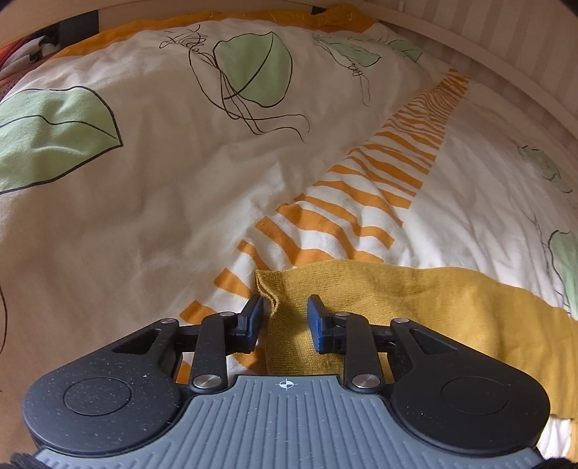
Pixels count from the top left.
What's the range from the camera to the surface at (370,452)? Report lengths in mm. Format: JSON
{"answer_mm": 38}

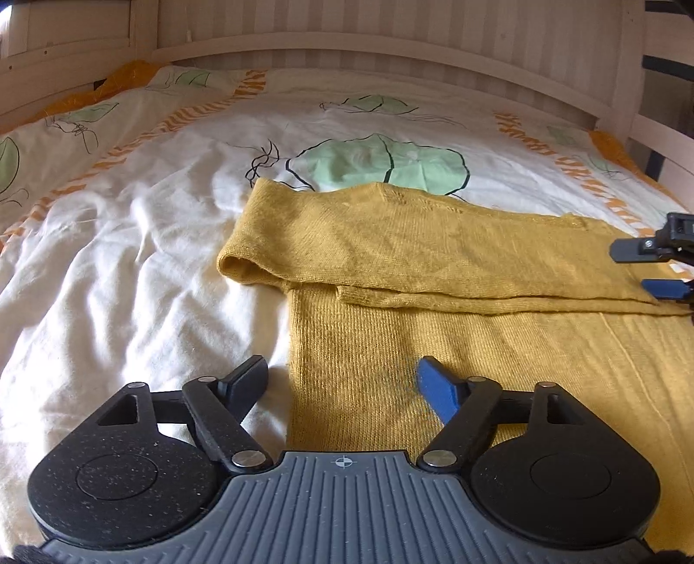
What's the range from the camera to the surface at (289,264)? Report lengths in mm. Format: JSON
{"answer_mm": 186}

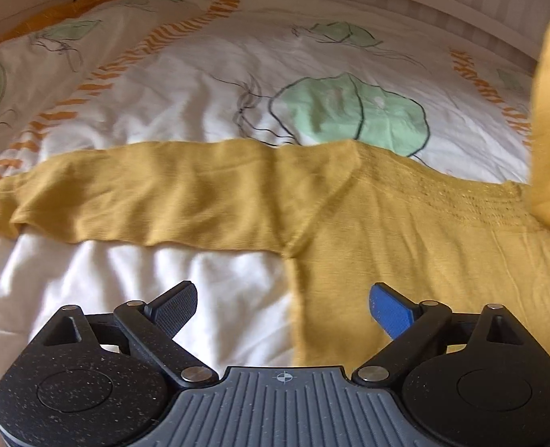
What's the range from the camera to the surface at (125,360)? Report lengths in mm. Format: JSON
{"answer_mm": 62}

